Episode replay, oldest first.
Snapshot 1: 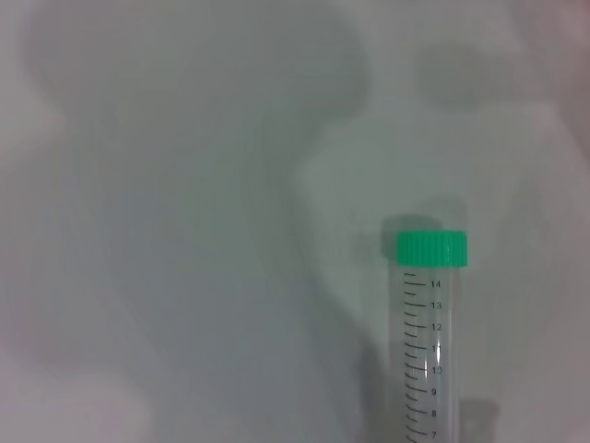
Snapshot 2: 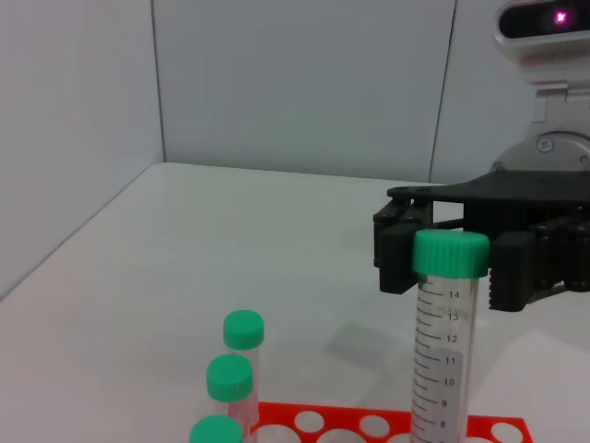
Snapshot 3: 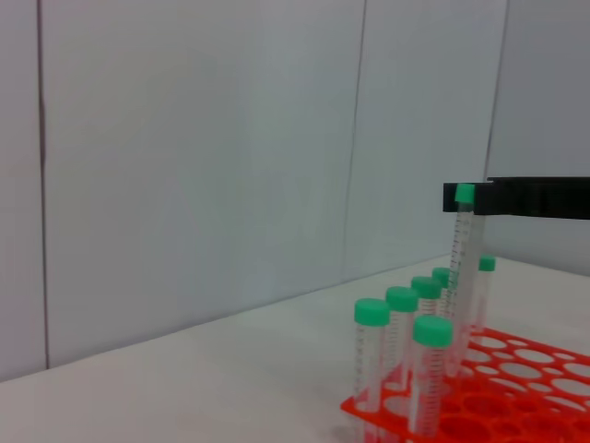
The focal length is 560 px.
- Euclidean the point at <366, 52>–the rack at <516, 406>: 48.3 cm
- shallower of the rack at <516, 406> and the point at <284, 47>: the rack at <516, 406>
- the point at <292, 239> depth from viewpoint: 68.2 cm
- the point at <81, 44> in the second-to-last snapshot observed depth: 58.0 cm
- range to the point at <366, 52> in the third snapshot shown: 71.0 cm
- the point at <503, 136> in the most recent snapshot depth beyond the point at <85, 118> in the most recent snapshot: 50.7 cm
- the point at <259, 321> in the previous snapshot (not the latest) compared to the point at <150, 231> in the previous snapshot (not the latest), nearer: the point at <259, 321> in the previous snapshot (not the latest)
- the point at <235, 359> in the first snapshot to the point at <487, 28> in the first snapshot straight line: 14.2 cm
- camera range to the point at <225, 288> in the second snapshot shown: 53.0 cm
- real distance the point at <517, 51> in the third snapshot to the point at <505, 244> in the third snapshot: 32.7 cm
